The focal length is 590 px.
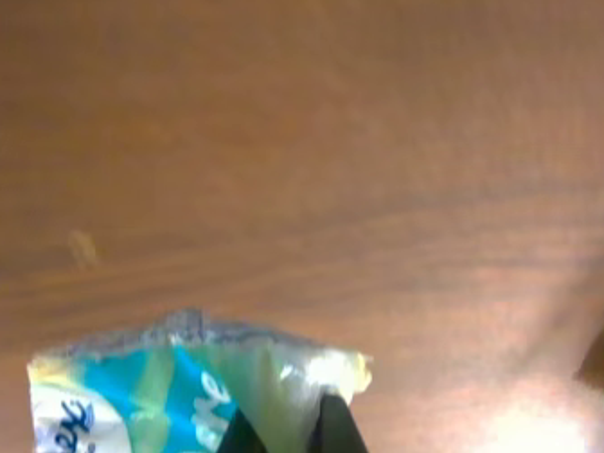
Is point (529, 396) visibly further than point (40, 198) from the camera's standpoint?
Yes

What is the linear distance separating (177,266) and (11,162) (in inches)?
3.56

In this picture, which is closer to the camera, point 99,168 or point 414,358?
point 99,168

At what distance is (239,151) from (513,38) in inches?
6.21

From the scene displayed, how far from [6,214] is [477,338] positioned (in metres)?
0.244

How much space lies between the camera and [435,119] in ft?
0.997

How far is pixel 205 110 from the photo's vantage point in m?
0.284

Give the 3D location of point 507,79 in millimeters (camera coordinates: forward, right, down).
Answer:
(310, 109, -78)

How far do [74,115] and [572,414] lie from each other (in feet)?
0.999

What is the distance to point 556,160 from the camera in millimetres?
316

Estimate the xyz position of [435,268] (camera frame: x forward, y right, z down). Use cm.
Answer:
(30.6, 7.0, 2.2)

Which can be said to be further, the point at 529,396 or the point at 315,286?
the point at 529,396

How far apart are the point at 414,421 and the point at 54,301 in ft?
0.626

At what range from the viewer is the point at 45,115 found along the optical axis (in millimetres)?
272

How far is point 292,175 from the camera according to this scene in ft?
0.959

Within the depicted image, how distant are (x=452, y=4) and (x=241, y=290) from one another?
0.183 metres

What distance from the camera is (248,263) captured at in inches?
11.42

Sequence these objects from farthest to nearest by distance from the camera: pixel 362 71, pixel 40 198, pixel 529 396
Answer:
1. pixel 529 396
2. pixel 362 71
3. pixel 40 198

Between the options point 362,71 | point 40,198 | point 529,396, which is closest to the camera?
point 40,198

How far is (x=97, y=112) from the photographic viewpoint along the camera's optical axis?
0.905 ft

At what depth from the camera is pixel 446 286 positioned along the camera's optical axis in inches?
12.10

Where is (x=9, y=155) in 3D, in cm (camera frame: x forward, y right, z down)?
(27.0, -13.6, -3.3)

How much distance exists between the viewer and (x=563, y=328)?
319 millimetres
